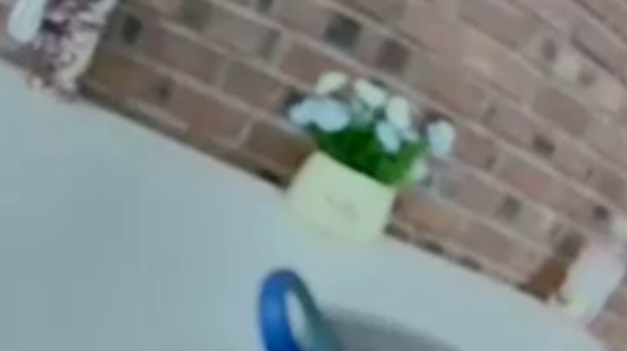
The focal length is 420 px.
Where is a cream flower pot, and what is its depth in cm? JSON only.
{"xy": [333, 199], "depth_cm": 47.4}
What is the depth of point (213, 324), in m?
0.257
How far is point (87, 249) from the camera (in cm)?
26.5
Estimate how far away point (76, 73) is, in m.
0.471
